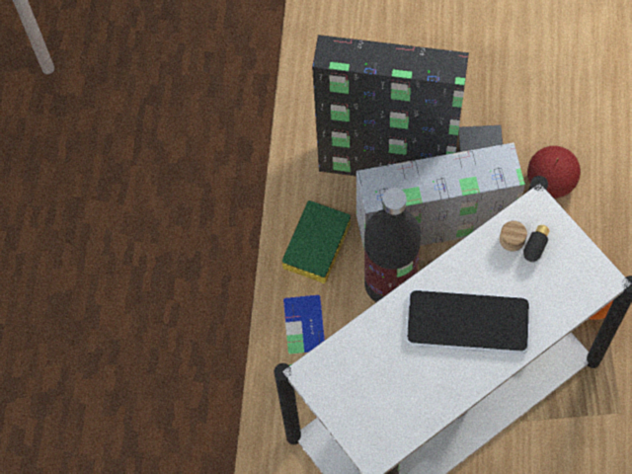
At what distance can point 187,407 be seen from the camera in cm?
292.7

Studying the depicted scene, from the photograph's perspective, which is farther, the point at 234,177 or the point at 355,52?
the point at 234,177

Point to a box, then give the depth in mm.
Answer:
(384,103), 1934 mm

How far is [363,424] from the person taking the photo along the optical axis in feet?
5.569

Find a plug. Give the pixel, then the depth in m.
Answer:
(536, 244), 1.754 m

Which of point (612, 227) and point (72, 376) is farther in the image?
point (72, 376)

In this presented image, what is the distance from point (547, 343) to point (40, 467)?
4.811 feet

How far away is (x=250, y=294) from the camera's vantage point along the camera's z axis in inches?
118.77

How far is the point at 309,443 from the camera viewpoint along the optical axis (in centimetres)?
199.8

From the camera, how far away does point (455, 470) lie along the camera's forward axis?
6.529 ft

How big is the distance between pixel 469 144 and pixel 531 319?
0.416 metres

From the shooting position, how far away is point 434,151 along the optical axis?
2.047 m

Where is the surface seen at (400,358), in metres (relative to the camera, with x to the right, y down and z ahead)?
(0.102, 0.147, 1.727)

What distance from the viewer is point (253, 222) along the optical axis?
308.0cm

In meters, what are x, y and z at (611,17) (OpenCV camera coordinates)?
(0.466, -0.346, 2.259)

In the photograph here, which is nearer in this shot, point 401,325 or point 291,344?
point 401,325

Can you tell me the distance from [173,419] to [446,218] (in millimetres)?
1075

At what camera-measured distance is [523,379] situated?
2.024m

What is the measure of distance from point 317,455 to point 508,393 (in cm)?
28.2
